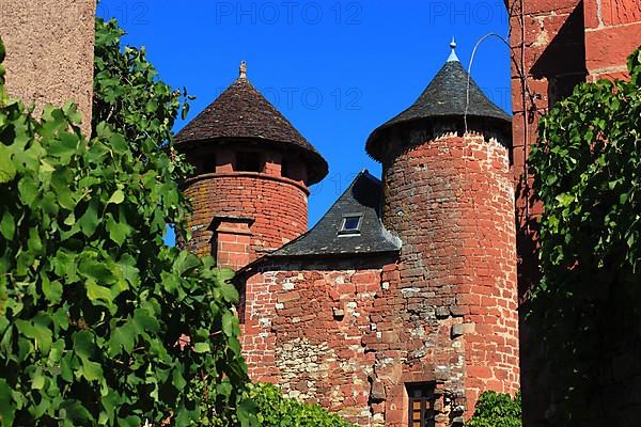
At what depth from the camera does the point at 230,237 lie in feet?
94.7

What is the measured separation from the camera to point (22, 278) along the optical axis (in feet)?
16.8

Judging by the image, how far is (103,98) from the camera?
11.5 metres

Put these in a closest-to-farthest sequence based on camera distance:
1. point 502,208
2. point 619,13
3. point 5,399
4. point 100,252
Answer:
point 5,399, point 100,252, point 619,13, point 502,208

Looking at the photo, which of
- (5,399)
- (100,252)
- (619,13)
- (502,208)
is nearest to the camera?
(5,399)

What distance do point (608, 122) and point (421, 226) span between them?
1822cm

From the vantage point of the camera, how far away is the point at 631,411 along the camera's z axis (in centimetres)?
717

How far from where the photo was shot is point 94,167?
6.05 meters

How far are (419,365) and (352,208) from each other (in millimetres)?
4456

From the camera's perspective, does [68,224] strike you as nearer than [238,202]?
Yes

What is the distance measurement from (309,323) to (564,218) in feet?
62.5

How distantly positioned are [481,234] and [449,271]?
1.13 m

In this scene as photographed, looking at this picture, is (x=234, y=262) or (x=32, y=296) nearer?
(x=32, y=296)

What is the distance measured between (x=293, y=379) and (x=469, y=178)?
5542 millimetres

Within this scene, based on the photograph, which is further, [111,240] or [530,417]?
[530,417]

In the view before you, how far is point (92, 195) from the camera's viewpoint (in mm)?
5668

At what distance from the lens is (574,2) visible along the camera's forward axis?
9469 mm

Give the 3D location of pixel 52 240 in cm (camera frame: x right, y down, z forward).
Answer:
(-115, 12, 541)

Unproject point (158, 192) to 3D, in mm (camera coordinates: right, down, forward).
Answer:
(-857, -110, 6695)

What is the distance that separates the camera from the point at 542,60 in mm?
9398

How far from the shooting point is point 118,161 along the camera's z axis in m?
6.28

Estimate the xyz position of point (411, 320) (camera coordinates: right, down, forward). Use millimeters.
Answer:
(1835, 2157, 25406)

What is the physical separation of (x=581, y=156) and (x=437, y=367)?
56.4ft
